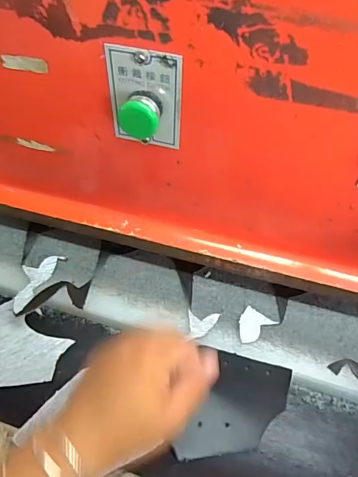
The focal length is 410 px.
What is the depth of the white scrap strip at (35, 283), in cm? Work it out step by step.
Edges: (63, 256), (13, 313)
Physical size ≈ 9.2 cm
Apparent size = sqrt((63 - 13)^2 + (313 - 256)^2) = 76 px
Distance = focal length * physical size / apparent size = 410 * 9.2 / 76 = 49.6 cm
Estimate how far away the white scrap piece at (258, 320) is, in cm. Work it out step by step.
Edges: (246, 306), (278, 324)
Physical size ≈ 4.1 cm
Apparent size = sqrt((278 - 246)^2 + (324 - 306)^2) = 37 px
Distance = focal length * physical size / apparent size = 410 * 4.1 / 37 = 45.4 cm
